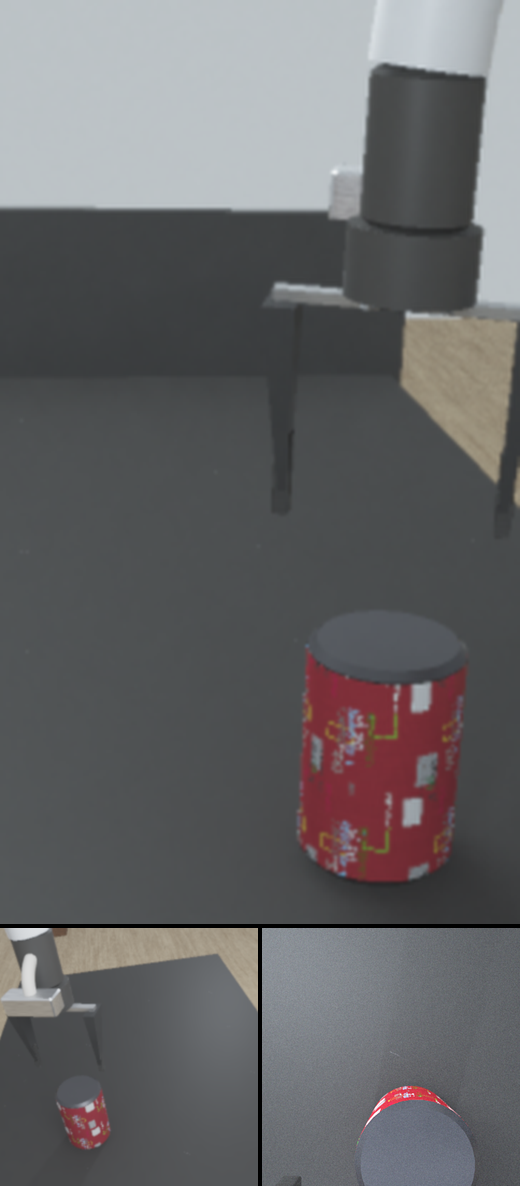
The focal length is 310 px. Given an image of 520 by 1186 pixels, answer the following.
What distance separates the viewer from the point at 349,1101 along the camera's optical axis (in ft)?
0.955

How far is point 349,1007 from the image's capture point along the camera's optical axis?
0.292 meters

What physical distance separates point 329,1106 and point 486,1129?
5.81 inches

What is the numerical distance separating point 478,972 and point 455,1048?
2.91 inches

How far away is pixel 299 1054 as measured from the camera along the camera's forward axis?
0.962 feet

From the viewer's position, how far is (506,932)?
0.289m

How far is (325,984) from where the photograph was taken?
0.293 m

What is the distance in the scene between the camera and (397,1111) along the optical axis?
0.180 m

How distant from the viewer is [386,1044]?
0.291 meters

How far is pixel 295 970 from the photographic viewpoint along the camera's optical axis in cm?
29.4

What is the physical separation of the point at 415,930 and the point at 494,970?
0.083 m

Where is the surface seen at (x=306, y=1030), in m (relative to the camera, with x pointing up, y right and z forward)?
(0.025, -0.080, 0.293)

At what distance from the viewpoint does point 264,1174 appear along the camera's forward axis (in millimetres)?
293

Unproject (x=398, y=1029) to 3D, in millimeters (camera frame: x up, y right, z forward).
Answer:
(26, 7, 291)

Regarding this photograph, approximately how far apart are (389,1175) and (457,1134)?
0.046 meters

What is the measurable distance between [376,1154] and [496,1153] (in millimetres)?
154

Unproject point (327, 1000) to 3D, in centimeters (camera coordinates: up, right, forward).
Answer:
(5.3, -5.9, 29.3)

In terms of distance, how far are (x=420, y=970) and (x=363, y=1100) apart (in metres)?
0.133
